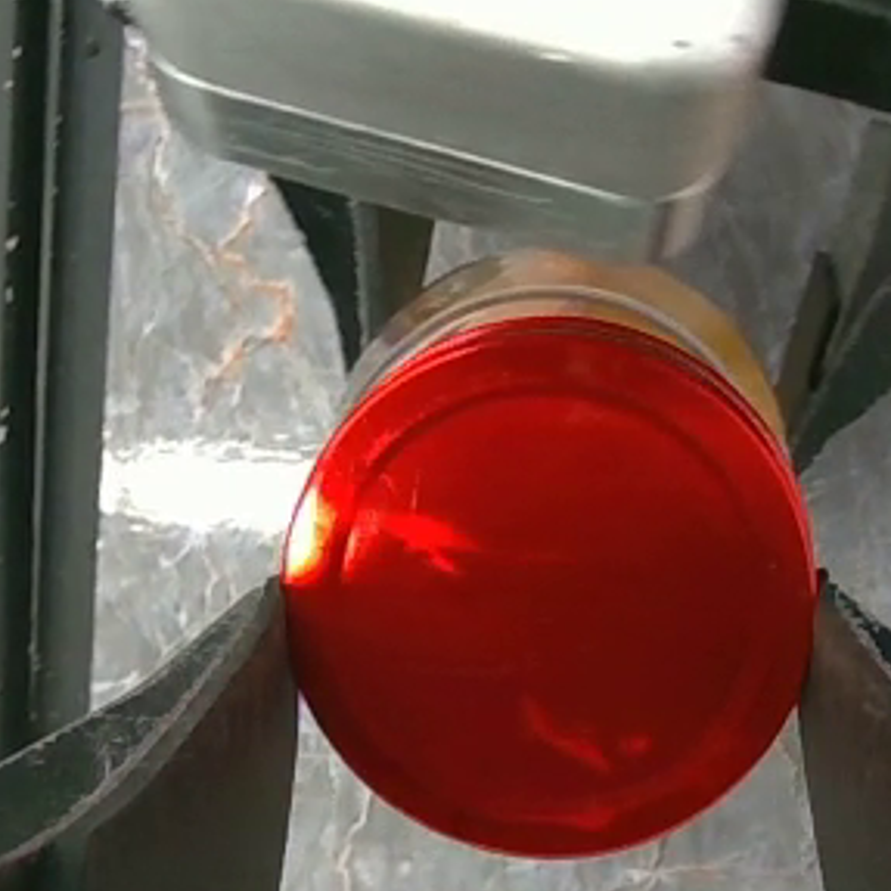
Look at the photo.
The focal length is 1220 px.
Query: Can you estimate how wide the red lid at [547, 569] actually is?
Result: roughly 6.1 centimetres
